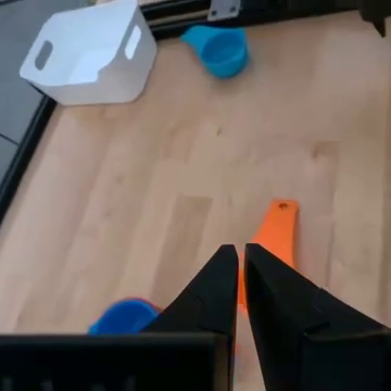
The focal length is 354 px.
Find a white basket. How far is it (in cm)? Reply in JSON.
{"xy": [88, 54], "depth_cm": 62.7}
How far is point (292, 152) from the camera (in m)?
0.410
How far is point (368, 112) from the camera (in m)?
0.395
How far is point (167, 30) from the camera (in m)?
0.573
